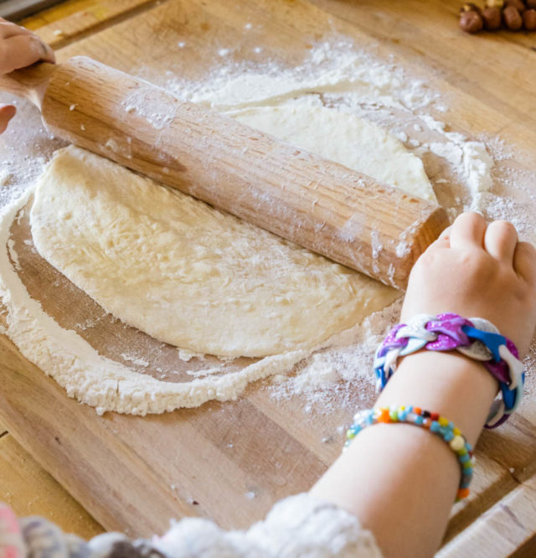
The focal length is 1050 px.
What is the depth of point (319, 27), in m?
0.800
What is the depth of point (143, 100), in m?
0.654
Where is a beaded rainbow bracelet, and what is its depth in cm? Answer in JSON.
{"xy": [425, 423], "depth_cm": 45.9}
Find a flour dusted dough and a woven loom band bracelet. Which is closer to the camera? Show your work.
Flour dusted dough: at (212, 248), depth ≈ 62.1 cm
Woven loom band bracelet: at (466, 343), depth ≈ 48.1 cm
Depths: 48.1 < 62.1
Closer to the camera: woven loom band bracelet
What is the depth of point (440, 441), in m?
0.461
